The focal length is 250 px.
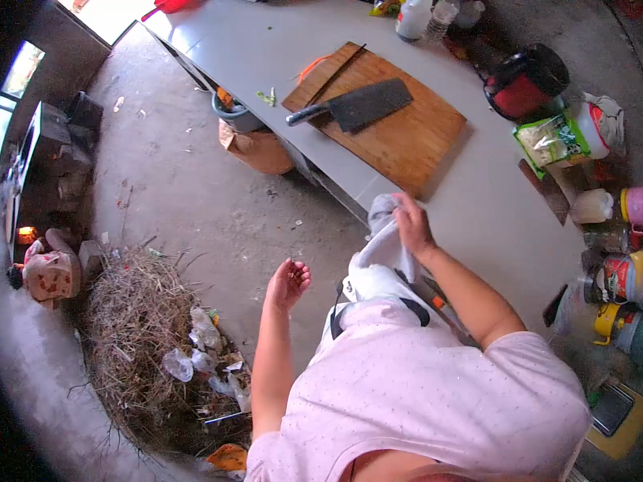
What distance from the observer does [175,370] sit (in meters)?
1.123

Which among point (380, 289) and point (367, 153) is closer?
point (367, 153)

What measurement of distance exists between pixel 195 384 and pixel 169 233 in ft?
3.154

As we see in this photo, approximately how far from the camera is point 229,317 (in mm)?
1378

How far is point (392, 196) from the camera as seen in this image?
0.412 m

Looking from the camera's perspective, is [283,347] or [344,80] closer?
[283,347]

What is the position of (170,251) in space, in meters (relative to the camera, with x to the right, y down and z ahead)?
(-0.983, 0.070, 1.382)

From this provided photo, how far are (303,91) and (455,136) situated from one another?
0.399 metres

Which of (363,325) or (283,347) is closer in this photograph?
(363,325)

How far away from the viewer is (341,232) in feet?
4.254

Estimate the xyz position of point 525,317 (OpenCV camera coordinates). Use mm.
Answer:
(614, 244, 534)

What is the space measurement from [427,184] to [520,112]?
41.8cm

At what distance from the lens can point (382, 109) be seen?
1.675 ft

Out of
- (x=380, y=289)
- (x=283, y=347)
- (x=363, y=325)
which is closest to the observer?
(x=363, y=325)

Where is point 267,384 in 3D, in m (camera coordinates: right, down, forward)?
(-0.096, 0.235, 0.351)

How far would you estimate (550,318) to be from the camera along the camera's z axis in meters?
0.518

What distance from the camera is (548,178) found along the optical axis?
502 mm

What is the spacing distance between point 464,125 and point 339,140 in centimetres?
33.9

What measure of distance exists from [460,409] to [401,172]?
0.487 meters

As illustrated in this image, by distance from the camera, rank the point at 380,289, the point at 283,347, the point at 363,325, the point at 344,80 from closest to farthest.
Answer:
1. the point at 363,325
2. the point at 283,347
3. the point at 344,80
4. the point at 380,289

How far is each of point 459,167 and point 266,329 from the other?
1.879 ft

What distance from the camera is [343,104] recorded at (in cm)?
51.5

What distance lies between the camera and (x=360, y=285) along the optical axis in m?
0.714
